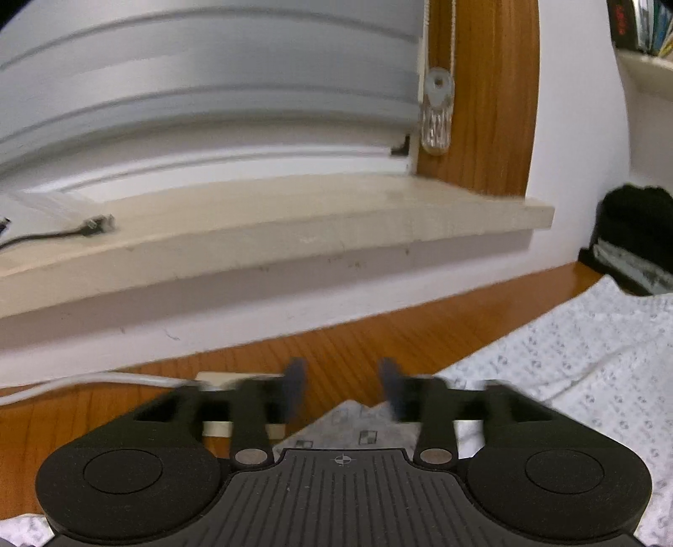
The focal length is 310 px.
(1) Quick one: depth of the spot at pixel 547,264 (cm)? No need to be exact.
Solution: 41 centimetres
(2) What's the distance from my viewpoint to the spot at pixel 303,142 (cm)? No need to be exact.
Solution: 27 centimetres
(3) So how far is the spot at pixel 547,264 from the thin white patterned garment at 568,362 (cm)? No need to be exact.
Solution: 24 centimetres
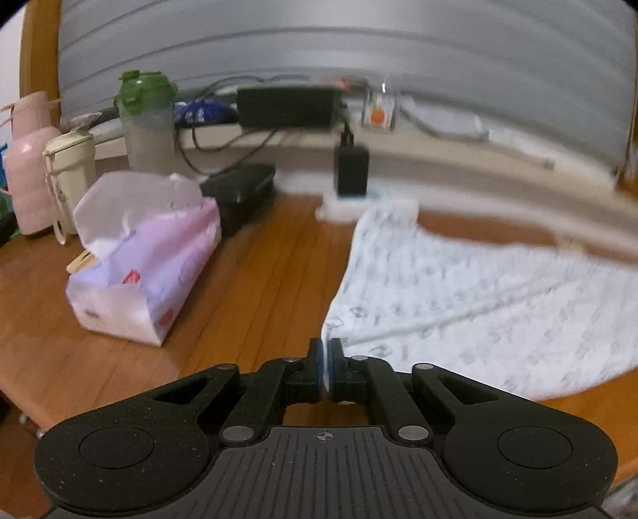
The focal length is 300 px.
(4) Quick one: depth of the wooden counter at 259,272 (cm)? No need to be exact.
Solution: 29 centimetres
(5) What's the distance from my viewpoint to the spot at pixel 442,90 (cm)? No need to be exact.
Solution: 40 centimetres
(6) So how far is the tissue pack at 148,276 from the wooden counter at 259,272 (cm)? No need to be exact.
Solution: 11 centimetres
